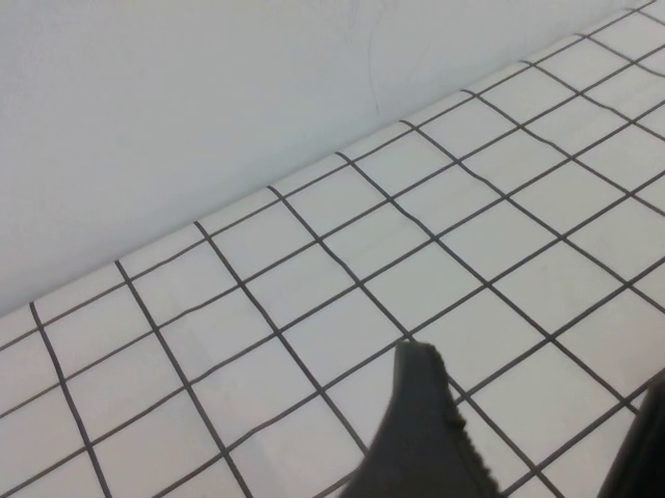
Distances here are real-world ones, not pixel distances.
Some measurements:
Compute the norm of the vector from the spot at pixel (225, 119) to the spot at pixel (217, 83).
0.9 inches
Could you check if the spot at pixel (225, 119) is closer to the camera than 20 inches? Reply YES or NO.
YES
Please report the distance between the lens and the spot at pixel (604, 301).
11.5 inches
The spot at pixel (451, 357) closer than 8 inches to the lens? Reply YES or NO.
NO
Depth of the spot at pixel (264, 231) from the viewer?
14.0 inches
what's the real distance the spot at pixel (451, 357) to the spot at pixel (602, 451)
2.8 inches
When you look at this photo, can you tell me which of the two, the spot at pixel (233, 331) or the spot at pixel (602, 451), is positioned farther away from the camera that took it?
the spot at pixel (233, 331)
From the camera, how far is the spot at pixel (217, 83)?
12.9 inches
